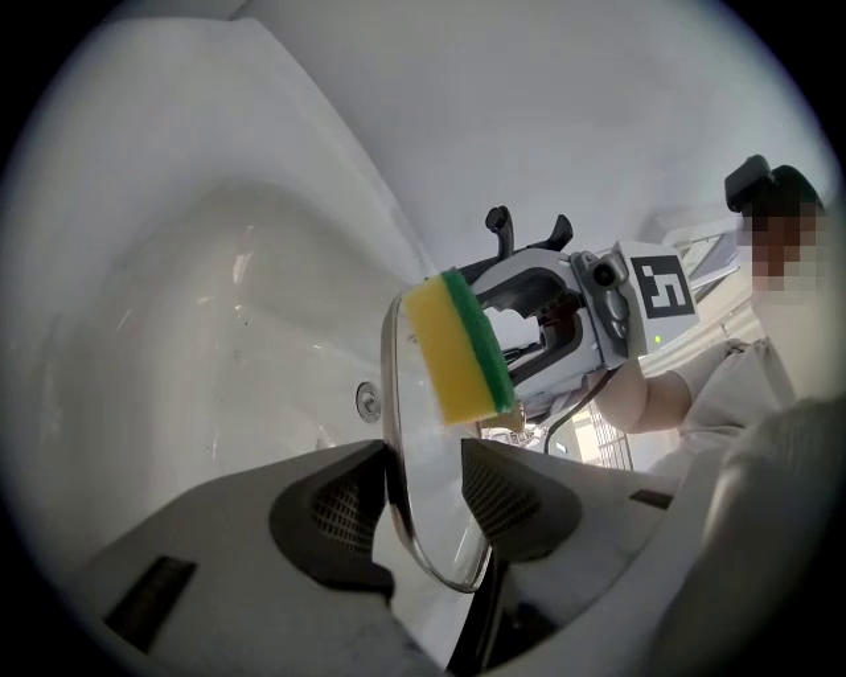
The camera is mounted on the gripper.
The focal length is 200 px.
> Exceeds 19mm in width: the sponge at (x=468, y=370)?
yes
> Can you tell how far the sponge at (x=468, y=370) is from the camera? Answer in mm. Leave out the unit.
87
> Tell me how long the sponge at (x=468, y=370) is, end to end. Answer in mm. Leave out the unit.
71
